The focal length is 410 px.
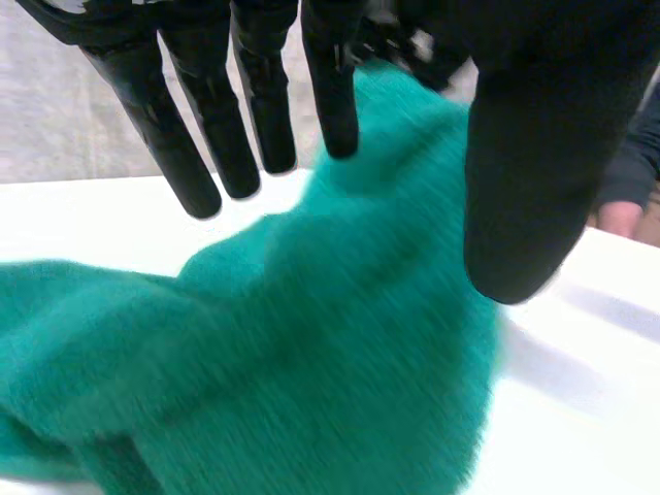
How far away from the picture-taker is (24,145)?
61.3cm

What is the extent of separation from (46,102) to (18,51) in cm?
7.1

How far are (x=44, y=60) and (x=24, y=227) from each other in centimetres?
29.2

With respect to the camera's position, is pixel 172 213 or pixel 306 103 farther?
pixel 306 103

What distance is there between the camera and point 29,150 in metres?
0.618

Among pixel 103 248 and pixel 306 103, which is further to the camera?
pixel 306 103

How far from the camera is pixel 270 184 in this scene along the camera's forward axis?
759mm

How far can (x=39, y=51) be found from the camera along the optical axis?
0.584m

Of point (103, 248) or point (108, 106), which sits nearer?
point (103, 248)

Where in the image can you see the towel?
(308, 361)

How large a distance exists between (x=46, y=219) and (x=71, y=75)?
0.870ft

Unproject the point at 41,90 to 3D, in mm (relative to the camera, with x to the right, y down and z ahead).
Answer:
(-433, -241, 601)

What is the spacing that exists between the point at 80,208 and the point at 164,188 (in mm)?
147

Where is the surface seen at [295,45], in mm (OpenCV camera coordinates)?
(-70, -403, 790)

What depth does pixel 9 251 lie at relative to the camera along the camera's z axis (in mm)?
409

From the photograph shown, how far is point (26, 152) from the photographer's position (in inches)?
24.29

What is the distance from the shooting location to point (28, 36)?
0.573 metres

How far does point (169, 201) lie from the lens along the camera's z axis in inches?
23.70
